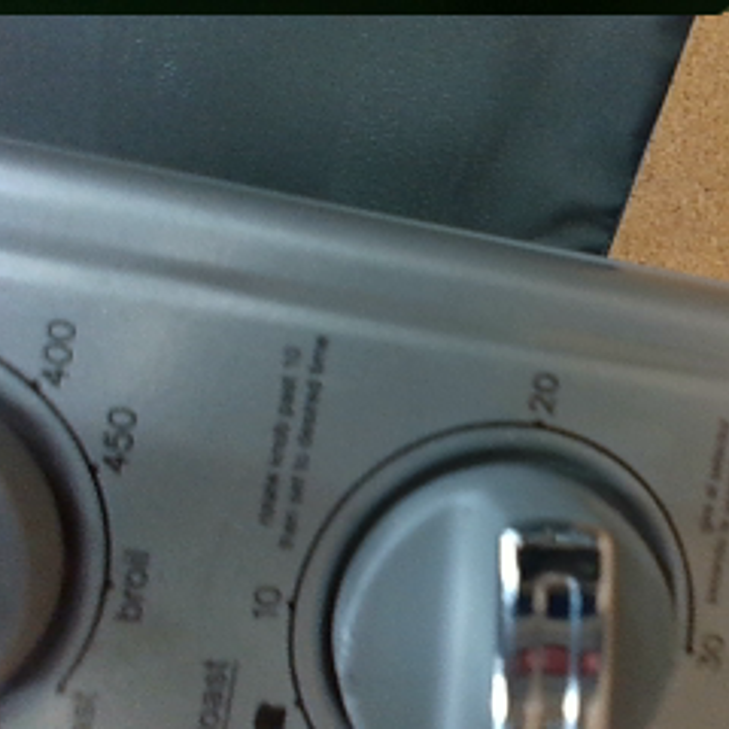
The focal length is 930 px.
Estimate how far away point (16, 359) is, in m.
0.09
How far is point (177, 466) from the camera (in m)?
0.09
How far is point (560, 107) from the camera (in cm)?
35.5
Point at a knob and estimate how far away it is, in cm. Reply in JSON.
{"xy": [505, 599], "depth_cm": 8.0}
